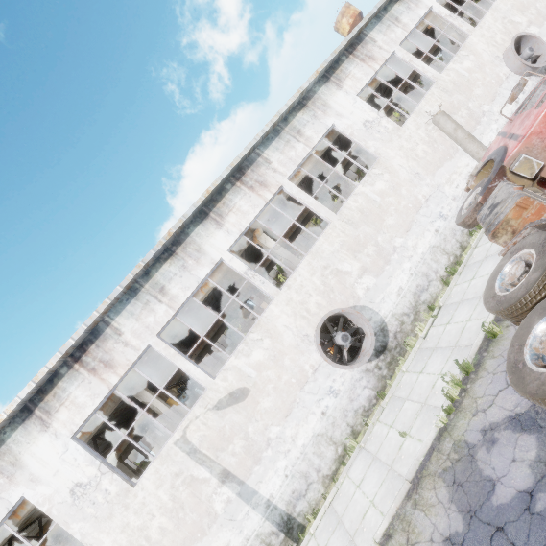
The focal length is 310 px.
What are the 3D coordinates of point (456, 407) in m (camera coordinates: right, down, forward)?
(4.59, 3.37, 7.43)

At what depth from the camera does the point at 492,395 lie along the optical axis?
6669 millimetres

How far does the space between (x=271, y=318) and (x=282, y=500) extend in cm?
616

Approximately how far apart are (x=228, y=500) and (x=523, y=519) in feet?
27.6

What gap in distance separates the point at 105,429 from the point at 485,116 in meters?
30.4

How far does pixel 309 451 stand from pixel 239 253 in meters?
9.15

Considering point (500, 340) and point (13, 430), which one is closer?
point (500, 340)

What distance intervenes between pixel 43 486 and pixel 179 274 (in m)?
7.88

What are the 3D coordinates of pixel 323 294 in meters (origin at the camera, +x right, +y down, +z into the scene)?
(2.02, 0.85, 12.06)

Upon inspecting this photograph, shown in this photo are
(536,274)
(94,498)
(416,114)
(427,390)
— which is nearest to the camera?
(536,274)

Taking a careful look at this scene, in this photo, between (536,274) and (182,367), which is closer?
(536,274)

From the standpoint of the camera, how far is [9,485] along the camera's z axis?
9472 millimetres

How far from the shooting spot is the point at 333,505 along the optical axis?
9303mm

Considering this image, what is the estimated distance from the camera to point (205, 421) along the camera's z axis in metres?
10.4

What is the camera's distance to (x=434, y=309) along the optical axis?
39.4 feet

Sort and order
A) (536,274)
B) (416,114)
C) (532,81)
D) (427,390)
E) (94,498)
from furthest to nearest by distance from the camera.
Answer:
(532,81), (416,114), (94,498), (427,390), (536,274)

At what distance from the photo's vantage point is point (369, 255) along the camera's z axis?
1268cm

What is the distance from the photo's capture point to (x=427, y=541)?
18.7ft

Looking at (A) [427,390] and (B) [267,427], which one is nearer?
(A) [427,390]

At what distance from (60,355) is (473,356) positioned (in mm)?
12603

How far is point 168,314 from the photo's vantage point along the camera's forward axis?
37.1 feet

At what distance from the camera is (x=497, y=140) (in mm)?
7965

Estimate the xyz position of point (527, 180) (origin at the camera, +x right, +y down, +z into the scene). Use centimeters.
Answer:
(551, -198, 660)
